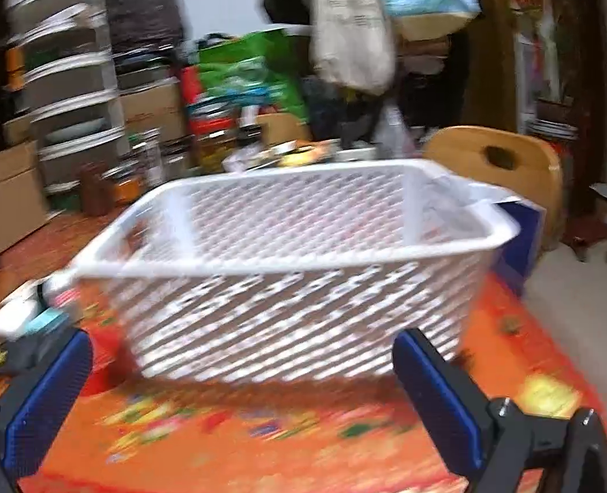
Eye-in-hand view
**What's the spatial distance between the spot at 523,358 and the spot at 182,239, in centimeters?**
Approx. 38 cm.

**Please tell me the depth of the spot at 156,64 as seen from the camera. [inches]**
Approx. 41 in.

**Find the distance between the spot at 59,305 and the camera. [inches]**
Approx. 13 in.

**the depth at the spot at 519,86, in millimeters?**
Approx. 1735 mm.

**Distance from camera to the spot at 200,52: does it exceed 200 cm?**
No.

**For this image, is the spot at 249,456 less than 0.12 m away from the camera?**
No.

